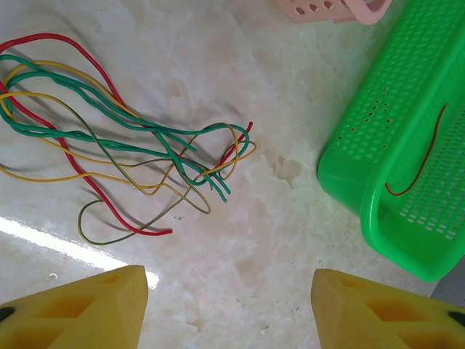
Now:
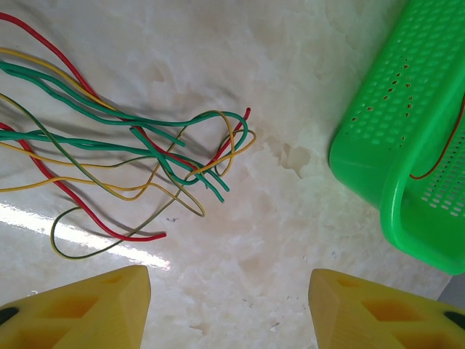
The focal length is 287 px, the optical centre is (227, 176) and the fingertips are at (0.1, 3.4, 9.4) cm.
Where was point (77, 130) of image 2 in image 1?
[106, 133]
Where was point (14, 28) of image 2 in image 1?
[66, 47]
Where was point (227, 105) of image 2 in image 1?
[232, 120]
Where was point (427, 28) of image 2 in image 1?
[401, 64]
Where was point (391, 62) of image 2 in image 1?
[371, 90]
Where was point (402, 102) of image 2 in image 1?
[380, 124]
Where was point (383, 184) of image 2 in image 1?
[363, 193]
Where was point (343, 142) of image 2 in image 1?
[330, 158]
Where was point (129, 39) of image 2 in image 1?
[155, 60]
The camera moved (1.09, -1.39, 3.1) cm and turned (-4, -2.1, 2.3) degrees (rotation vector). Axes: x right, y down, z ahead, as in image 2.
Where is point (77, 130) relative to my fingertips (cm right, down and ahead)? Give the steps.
In image 1: (106, 133)
Lens distortion: small
Corrected for the turn = (106, 133) rotated by (4, 2.1, -2.3) degrees = (115, 118)
Disparity in x = 115 - 77 = 38 px
Pixels from centre = 115 - 227 = -112 px
Depth = (focal length * move right - pixels from centre * move ahead) / disparity = (287 * 1.09 - (-112) * 3.1) / 38 = (312.83 - (-347.2)) / 38 = 660.03 / 38 = 17.4 cm
Right of the camera = (x - centre x) * depth / focal length = (77 - 227) * 17.4 / 287 = -9.1 cm
Down from the camera = (y - centre y) * depth / focal length = (130 - 176) * 17.4 / 287 = -2.8 cm
Offset = (right, down, depth) - fingertips = (-9.1, -2.8, 17.4) - (0.1, 3.4, 9.4) = (-9.2, -6.2, 8.0) cm
Between the fingers? no
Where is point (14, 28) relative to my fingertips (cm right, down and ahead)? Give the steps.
In image 1: (66, 47)
Lens distortion: small
Corrected for the turn = (66, 47) rotated by (4, 2.1, -2.3) degrees = (69, 32)
Disparity in x = 69 - 14 = 55 px
Pixels from centre = 69 - 227 = -158 px
Depth = (focal length * move right - pixels from centre * move ahead) / disparity = (287 * 1.09 - (-158) * 3.1) / 55 = (312.83 - (-489.8)) / 55 = 802.63 / 55 = 14.6 cm
Right of the camera: about -11.0 cm
Down from the camera: about -7.6 cm
Offset = (right, down, depth) - fingertips = (-11.0, -7.6, 14.6) - (0.1, 3.4, 9.4) = (-11.1, -11.0, 5.2) cm
Between the fingers? no
